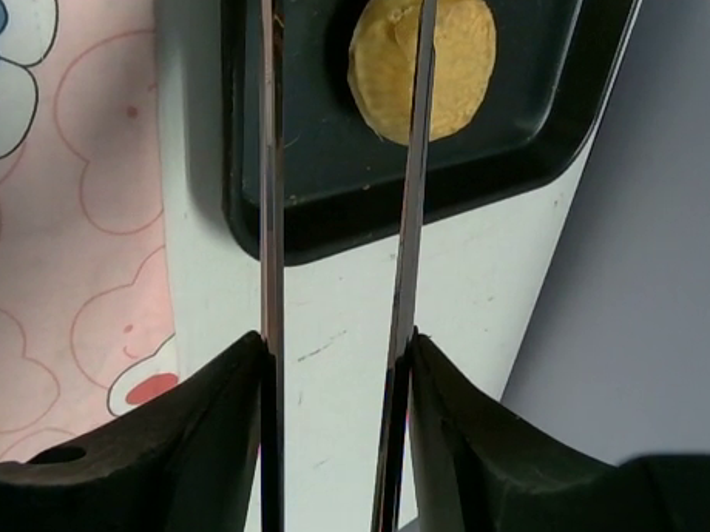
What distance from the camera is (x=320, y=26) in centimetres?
22.8

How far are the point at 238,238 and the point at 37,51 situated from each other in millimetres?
89

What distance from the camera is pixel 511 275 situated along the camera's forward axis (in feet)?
1.434

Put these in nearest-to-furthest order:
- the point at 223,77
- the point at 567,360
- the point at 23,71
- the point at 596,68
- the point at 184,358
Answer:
the point at 23,71 < the point at 223,77 < the point at 184,358 < the point at 596,68 < the point at 567,360

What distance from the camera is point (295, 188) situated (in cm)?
26.1

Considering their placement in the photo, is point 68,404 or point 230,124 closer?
point 230,124

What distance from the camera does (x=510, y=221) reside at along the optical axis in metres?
0.395

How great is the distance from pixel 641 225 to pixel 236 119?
33.0cm

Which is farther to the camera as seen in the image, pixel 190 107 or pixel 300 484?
pixel 300 484

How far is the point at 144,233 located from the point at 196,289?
3.9 centimetres

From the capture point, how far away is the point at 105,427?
0.085 meters

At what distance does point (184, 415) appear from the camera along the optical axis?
0.292ft

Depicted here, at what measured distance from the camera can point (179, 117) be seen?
0.689 feet

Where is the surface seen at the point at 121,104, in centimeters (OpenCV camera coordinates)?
(-7.5, -5.2, 19.5)

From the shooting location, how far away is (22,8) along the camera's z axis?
164 mm

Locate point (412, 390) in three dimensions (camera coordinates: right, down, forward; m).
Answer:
(0.012, 0.025, 0.123)

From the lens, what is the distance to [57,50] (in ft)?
0.574

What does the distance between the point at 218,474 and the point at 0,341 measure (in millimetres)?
149

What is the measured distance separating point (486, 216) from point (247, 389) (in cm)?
27.7

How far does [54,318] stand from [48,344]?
12mm

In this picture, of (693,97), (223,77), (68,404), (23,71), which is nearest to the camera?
(23,71)

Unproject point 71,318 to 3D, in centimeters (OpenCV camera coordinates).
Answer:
(-10.5, 1.9, 22.3)

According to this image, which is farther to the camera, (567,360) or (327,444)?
(567,360)
